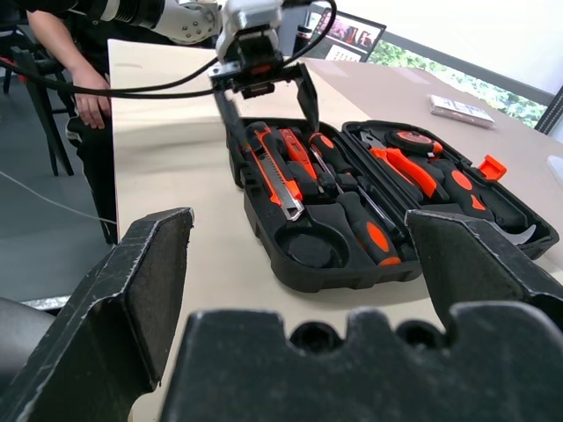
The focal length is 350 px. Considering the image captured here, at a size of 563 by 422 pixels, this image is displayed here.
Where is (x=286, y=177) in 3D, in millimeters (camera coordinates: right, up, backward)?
(8, 29, -322)

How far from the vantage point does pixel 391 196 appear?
0.33 meters

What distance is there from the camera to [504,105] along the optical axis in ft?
3.19

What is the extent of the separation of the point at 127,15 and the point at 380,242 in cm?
32.6

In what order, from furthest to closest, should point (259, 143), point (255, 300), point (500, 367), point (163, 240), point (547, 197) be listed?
1. point (547, 197)
2. point (259, 143)
3. point (255, 300)
4. point (163, 240)
5. point (500, 367)

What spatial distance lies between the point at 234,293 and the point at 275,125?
236 mm

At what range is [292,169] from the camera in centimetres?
34.1

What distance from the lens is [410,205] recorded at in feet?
1.07

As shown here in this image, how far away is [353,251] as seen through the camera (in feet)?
0.89

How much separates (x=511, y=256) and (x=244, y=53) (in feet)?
1.03

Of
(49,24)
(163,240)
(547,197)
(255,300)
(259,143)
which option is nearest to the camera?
(163,240)

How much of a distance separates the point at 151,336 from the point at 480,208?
0.36 meters

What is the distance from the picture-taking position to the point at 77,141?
0.92 meters

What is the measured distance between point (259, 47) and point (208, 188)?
0.471ft

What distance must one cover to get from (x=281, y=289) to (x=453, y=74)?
1099mm

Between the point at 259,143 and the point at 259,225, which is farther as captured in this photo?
the point at 259,143

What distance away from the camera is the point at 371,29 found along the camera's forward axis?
99.5 centimetres

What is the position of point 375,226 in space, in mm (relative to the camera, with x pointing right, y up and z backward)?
(83, -15, -292)

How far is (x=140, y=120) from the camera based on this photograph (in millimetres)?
424

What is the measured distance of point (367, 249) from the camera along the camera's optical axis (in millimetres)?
277

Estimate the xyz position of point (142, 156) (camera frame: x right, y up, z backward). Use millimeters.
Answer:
(-142, 56, -365)

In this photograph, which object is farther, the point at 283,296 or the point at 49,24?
the point at 49,24

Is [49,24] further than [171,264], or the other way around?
[49,24]
